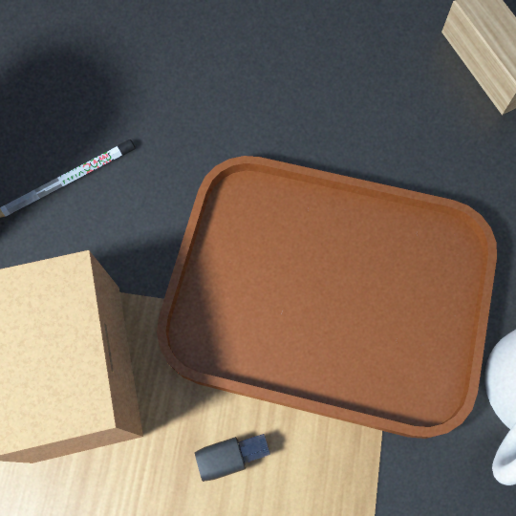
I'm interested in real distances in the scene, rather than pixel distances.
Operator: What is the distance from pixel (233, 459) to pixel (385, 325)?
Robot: 12 centimeters.
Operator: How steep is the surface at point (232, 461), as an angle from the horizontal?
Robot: 1°.
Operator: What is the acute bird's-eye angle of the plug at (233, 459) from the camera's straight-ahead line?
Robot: 77°.
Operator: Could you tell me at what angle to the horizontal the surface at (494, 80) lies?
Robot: 90°.
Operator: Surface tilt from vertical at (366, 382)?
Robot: 90°.
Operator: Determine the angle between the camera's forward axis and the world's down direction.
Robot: 19°.
